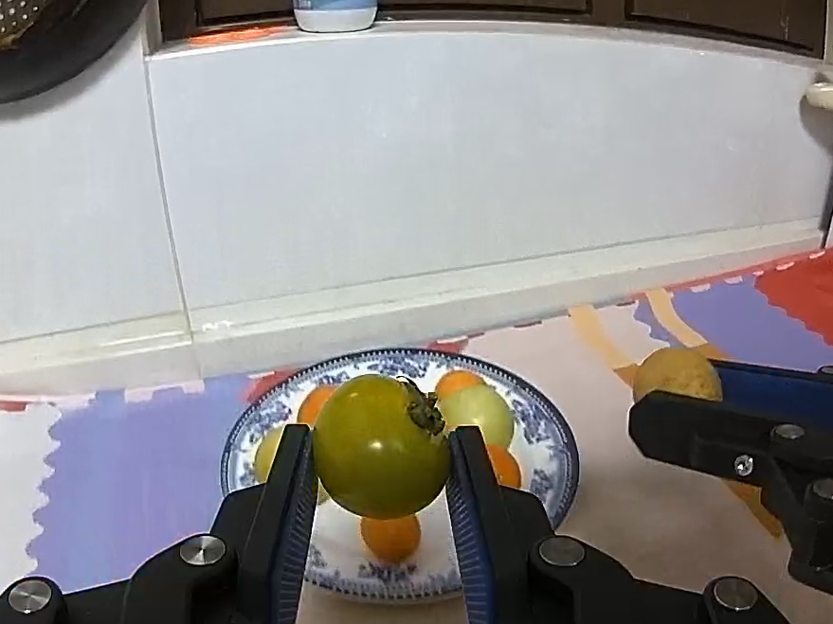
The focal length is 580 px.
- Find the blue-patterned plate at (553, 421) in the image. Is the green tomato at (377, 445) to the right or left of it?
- left
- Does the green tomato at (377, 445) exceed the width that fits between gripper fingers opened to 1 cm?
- yes
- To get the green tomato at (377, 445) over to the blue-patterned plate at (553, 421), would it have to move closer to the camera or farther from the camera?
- farther
